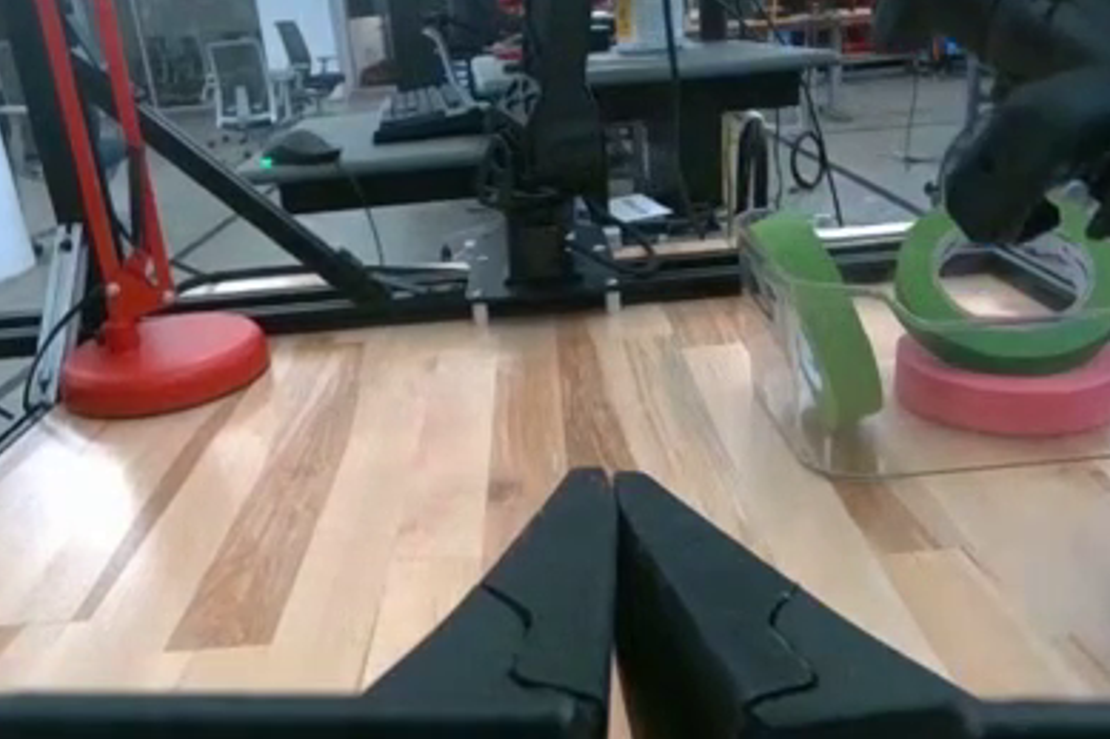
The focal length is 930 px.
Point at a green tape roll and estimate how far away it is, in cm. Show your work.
Position in the image: (837, 358)
Endpoints: (782, 214), (857, 421)
Apparent size = sqrt((857 - 782)**2 + (421 - 214)**2) = 220 px
Physical size ~ 11.2 cm
Depth = focal length * physical size / apparent size = 930 * 11.2 / 220 = 47.3 cm
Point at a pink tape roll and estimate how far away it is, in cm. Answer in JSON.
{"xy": [1065, 403], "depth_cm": 48.3}
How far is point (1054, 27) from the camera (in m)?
0.339
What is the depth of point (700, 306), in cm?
74.5
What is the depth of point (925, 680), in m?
0.060
